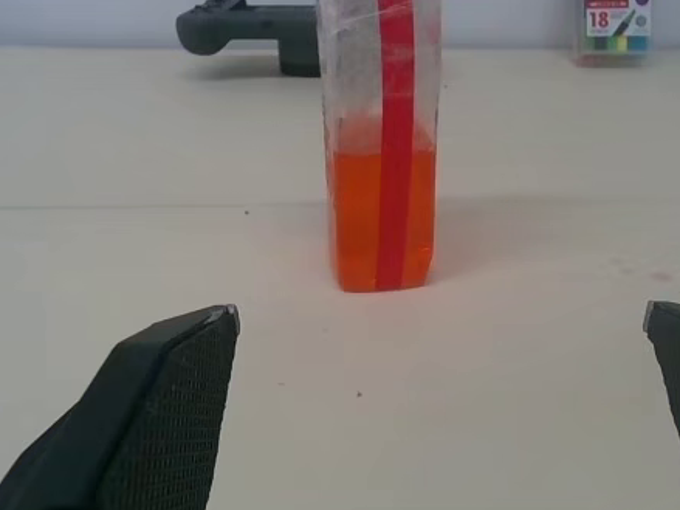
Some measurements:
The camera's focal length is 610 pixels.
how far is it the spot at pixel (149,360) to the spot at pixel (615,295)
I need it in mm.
226 mm
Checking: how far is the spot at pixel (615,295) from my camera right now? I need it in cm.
25 cm
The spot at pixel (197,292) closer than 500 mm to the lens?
yes
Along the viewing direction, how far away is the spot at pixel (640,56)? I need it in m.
0.58 m
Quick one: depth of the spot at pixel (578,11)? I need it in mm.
588 mm
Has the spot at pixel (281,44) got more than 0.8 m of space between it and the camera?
no
